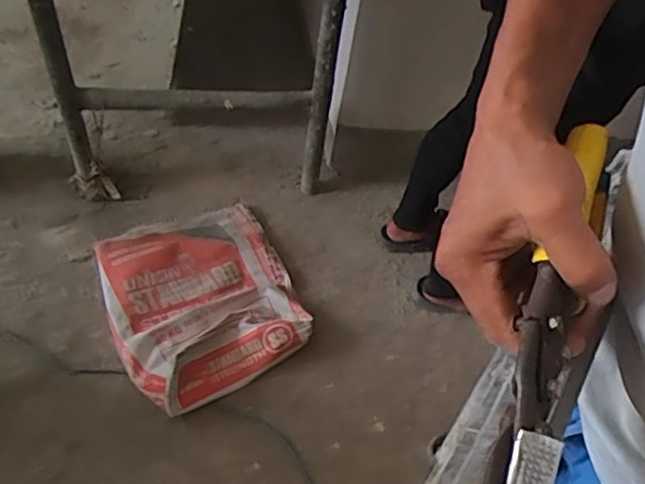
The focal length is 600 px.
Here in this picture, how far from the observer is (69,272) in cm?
146.6

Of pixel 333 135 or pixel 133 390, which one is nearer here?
pixel 133 390

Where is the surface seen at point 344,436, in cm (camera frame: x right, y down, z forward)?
(4.9, 42.7, 131.3)

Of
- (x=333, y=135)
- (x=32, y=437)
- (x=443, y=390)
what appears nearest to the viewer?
(x=32, y=437)

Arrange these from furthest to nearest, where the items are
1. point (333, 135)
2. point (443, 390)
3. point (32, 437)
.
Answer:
point (333, 135) > point (443, 390) > point (32, 437)

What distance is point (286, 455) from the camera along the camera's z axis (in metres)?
1.270

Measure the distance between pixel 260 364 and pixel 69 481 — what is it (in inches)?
17.51

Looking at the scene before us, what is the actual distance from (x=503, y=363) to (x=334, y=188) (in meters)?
1.429

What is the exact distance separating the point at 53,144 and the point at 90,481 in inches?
38.65

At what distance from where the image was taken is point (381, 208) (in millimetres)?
1717

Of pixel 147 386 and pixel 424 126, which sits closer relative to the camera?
pixel 147 386

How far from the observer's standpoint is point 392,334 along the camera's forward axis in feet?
4.901

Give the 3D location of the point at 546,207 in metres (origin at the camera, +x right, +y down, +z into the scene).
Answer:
(0.109, -0.017, 0.291)

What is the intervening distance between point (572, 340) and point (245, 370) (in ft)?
3.587

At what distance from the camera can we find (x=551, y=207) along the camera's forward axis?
29.0cm

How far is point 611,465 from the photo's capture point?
39.9 centimetres

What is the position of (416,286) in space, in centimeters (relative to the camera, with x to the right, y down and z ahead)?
(24.3, 11.5, 154.3)

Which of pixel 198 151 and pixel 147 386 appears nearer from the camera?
pixel 147 386

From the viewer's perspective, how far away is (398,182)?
1815mm

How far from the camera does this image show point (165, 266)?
4.840 feet

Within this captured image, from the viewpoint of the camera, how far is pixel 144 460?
48.53 inches

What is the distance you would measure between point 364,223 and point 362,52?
0.462m

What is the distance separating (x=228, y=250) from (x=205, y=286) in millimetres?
118
